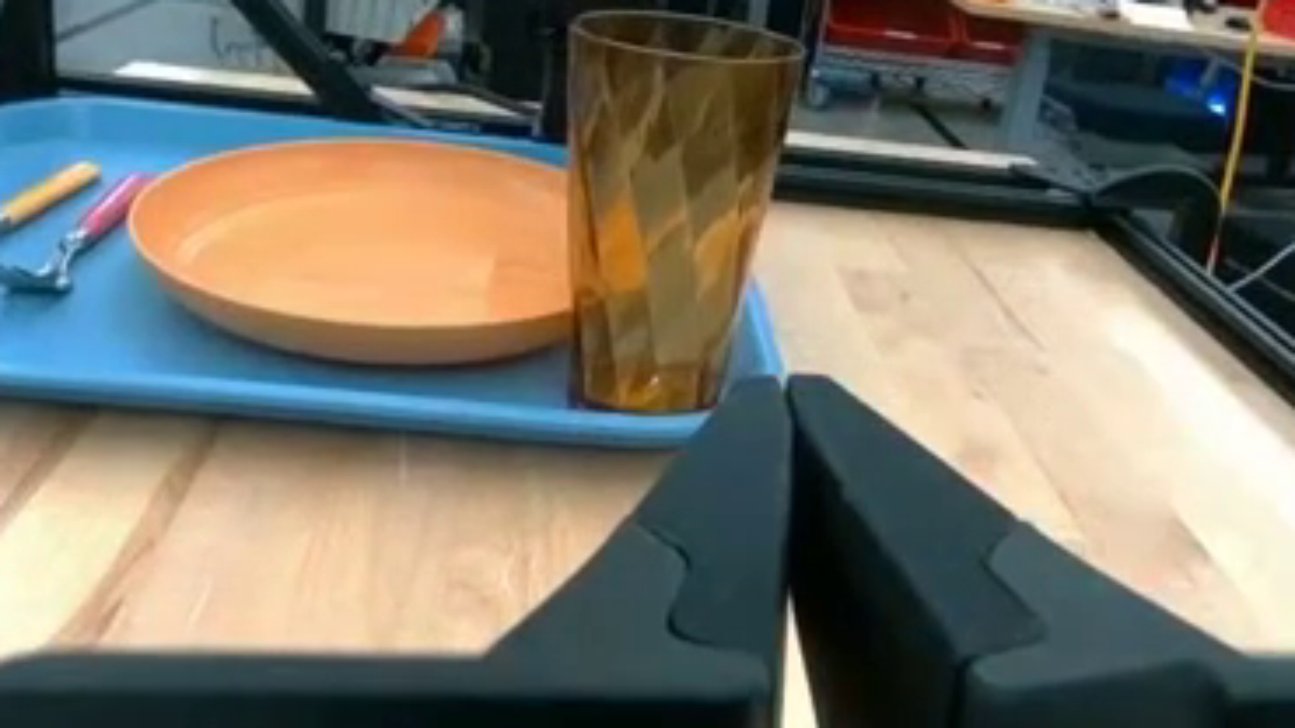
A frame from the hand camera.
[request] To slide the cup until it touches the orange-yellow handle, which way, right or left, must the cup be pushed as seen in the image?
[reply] left
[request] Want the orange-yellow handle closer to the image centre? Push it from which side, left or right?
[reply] left
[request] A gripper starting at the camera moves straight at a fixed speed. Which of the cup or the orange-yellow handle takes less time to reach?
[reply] the cup
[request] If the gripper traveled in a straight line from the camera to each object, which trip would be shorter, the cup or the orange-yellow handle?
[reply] the cup
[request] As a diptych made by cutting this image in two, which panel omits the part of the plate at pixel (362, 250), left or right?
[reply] right
